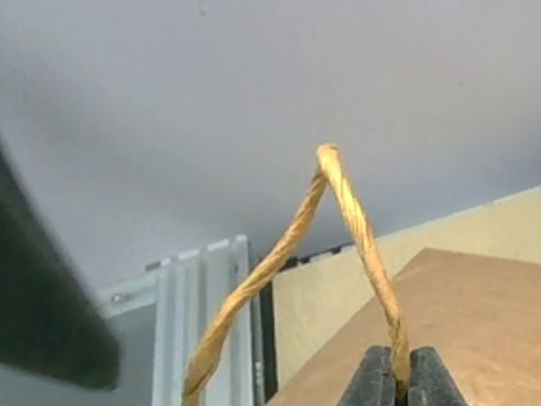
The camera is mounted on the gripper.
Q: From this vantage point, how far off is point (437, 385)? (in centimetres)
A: Approx. 11.3 centimetres.
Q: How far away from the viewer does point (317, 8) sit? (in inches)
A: Approx. 20.5 inches.
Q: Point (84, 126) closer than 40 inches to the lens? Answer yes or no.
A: Yes.
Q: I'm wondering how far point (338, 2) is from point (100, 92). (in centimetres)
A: Approx. 18.1 centimetres.
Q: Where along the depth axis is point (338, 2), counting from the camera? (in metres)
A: Approx. 0.517 metres.
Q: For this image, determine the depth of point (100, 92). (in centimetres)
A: Approx. 56.8 centimetres.
